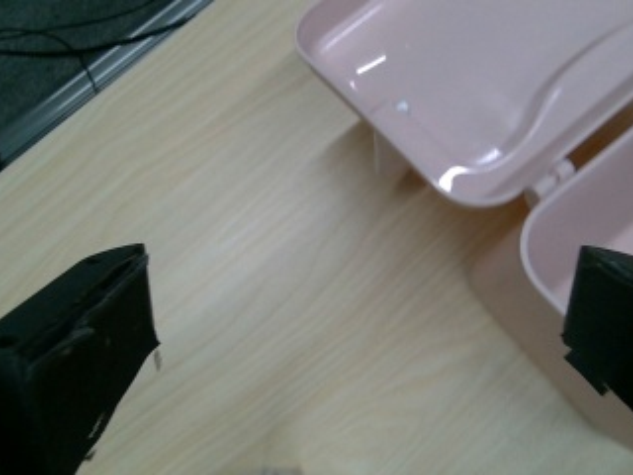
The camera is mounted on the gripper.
* **the spot at x=202, y=234 camera range:** 0.336 m.
* **camera-to-spot at x=74, y=179 distance:** 0.362 m.
* **range to the spot at x=200, y=230:** 0.337 m.
* **the lid seen at x=495, y=82–the spot at x=408, y=270 distance:** 0.137 m.
